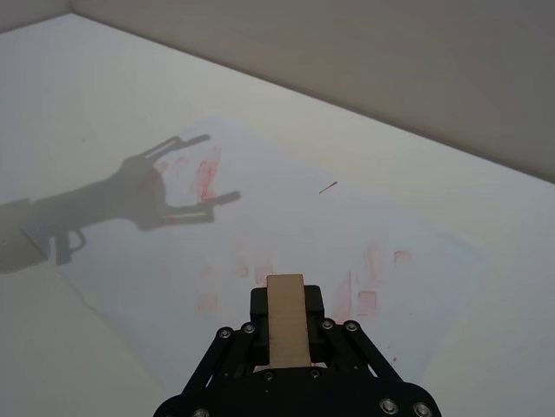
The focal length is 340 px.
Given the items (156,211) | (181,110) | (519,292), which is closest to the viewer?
(519,292)

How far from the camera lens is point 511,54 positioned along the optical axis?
268mm

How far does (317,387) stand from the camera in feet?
0.339

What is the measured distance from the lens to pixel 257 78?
1.345 ft

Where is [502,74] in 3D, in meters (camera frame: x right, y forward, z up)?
(0.186, 0.280, 0.111)

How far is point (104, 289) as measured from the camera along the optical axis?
9.78 inches

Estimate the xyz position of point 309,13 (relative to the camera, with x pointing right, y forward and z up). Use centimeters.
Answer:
(3.2, 34.4, 19.8)

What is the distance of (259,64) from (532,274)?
1.152 ft

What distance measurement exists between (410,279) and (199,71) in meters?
0.340

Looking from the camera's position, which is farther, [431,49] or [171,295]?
[431,49]

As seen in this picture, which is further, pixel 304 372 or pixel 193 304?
pixel 193 304

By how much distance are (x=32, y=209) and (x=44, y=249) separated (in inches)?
1.86

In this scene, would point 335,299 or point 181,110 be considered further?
point 181,110

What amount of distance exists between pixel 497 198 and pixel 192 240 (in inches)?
9.99

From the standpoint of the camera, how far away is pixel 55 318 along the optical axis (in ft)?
0.779

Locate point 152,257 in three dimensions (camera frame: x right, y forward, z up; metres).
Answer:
(-0.096, 0.262, -0.037)

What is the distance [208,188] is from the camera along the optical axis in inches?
11.76

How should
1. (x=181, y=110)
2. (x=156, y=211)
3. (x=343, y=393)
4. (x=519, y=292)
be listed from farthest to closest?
(x=181, y=110) > (x=156, y=211) > (x=519, y=292) > (x=343, y=393)

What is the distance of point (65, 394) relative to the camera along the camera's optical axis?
0.210 meters

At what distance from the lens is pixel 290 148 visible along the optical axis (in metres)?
0.326

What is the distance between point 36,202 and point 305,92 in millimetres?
297

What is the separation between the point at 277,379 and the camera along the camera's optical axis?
108 millimetres

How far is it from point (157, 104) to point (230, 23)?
13.5 cm
